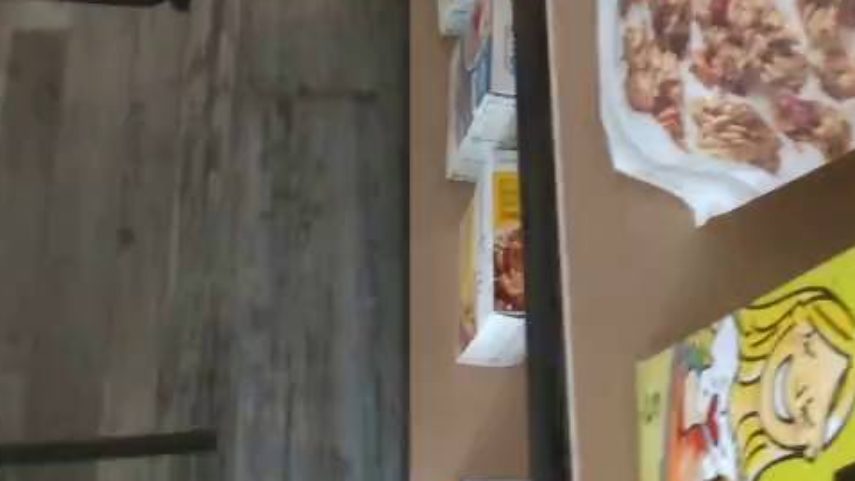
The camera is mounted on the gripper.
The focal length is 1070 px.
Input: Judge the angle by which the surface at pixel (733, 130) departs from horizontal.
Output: Approx. 81 degrees.
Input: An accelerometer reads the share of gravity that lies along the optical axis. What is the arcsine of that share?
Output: Approx. 73 degrees.
